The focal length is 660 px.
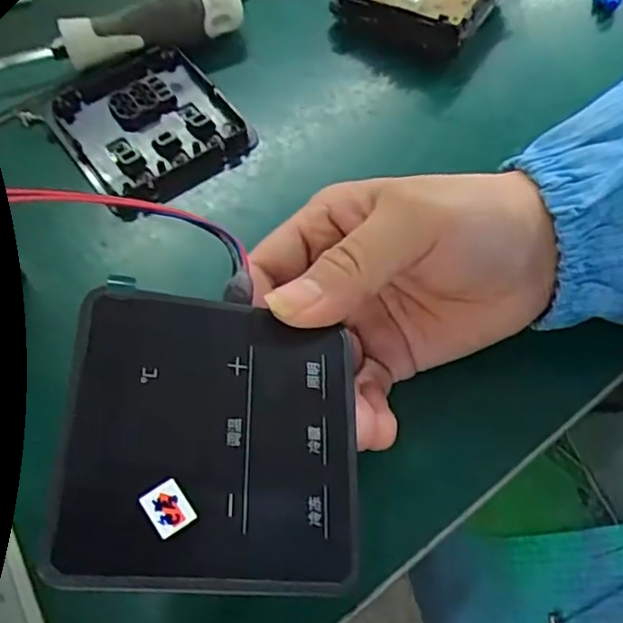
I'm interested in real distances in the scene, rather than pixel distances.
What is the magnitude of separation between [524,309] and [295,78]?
0.224 m

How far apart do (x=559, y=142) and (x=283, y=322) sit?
131 millimetres

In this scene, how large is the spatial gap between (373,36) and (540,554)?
0.991 feet

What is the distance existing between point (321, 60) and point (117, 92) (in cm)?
11.9

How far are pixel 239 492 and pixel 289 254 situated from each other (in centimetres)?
9.2

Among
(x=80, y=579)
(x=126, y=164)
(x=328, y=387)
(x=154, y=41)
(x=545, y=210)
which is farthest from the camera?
(x=154, y=41)

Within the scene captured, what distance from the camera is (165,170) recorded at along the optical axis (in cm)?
32.5

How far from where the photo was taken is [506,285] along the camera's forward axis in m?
0.236

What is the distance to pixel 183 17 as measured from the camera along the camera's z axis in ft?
1.176

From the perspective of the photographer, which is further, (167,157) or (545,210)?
(167,157)

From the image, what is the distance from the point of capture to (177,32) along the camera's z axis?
1.185 ft

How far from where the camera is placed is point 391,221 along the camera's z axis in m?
0.209

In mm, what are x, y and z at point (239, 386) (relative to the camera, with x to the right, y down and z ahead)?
(-21, 22, 194)

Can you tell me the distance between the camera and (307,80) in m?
0.394

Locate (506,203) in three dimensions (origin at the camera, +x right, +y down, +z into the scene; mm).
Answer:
(67, -37, 227)

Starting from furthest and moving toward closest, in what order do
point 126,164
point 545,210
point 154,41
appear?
point 154,41
point 126,164
point 545,210

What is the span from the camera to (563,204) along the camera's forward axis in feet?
0.756

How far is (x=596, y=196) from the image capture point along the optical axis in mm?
229

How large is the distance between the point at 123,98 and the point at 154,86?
0.72 inches

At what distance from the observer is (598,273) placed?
0.789 feet

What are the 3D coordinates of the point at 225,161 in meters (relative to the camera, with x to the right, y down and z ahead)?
(-0.044, -0.076, 0.333)

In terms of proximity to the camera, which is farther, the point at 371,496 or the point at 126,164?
the point at 126,164

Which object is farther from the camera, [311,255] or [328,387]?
[311,255]
